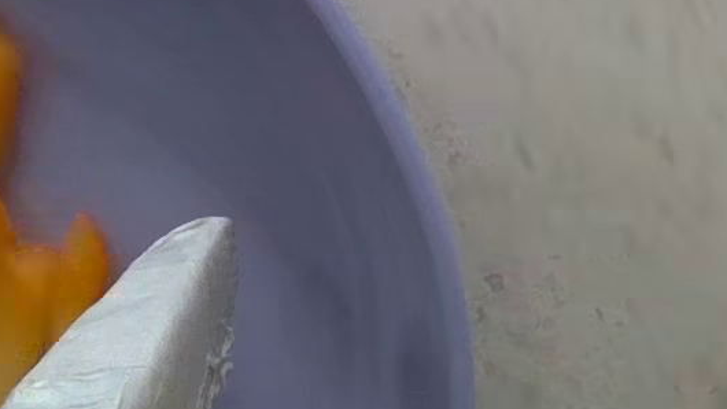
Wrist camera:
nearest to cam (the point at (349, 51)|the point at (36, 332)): The point at (349, 51).
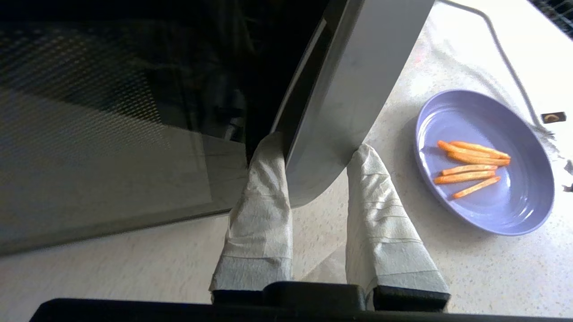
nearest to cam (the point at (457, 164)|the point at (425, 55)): The point at (457, 164).
